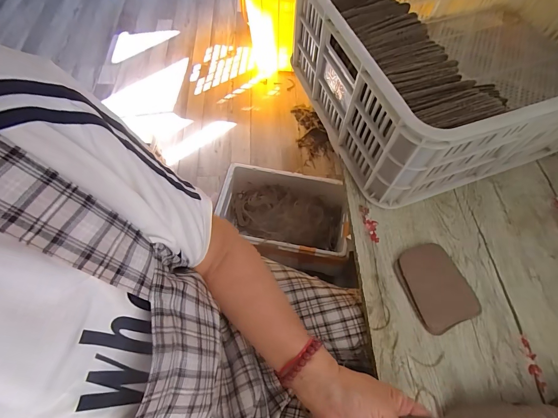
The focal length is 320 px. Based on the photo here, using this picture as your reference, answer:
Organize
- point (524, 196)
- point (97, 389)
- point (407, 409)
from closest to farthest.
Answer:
point (97, 389) < point (407, 409) < point (524, 196)

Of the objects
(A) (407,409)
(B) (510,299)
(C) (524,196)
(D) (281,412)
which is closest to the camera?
(A) (407,409)

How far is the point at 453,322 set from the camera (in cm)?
45.4

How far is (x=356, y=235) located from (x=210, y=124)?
115.6cm

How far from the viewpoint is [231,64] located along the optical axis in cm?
171.7

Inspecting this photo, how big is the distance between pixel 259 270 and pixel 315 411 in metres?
0.16

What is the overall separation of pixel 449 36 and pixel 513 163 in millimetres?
383

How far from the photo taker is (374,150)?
1.615 ft

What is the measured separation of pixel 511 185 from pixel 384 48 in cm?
34.9

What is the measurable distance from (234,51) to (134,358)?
5.920 feet

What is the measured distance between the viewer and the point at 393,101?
0.39 meters

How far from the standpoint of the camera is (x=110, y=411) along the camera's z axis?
0.646 feet

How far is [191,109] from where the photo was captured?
150.7 centimetres

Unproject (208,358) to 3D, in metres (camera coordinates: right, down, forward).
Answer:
(-0.060, 0.128, 0.271)

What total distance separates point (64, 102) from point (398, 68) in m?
0.42

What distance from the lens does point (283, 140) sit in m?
1.40

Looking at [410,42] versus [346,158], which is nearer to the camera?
[410,42]

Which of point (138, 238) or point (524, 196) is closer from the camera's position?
point (138, 238)

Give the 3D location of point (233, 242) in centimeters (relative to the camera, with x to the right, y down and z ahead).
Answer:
(-5.4, 4.0, 37.6)

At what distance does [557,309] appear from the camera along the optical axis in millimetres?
478

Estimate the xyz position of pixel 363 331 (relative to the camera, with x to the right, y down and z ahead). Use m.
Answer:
(0.124, 0.181, 0.466)

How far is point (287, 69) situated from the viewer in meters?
1.67

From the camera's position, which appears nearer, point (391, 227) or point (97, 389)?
point (97, 389)
